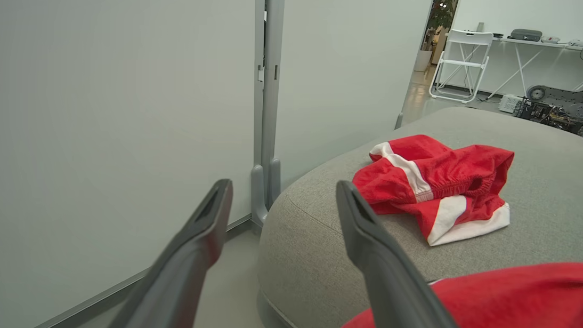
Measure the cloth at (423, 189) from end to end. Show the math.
True size: about 23.4 cm
Opposite edges: (353, 178), (506, 203)
Size in pixels = sqrt((506 - 353)^2 + (203 - 178)^2) = 155 px
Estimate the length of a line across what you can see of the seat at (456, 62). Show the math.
True size: about 50.2 cm
Opposite edges: (439, 57), (484, 72)
Size in pixels = sqrt((484 - 439)^2 + (72 - 57)^2) = 47 px
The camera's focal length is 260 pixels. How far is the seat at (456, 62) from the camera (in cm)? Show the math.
Distance = focal length * true size / size in pixels = 260 * 50.2 / 47 = 277.7 cm
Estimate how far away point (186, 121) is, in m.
0.522
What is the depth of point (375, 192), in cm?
34.1
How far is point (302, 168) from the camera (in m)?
0.893
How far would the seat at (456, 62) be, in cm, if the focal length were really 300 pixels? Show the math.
Distance = focal length * true size / size in pixels = 300 * 50.2 / 47 = 320.4 cm
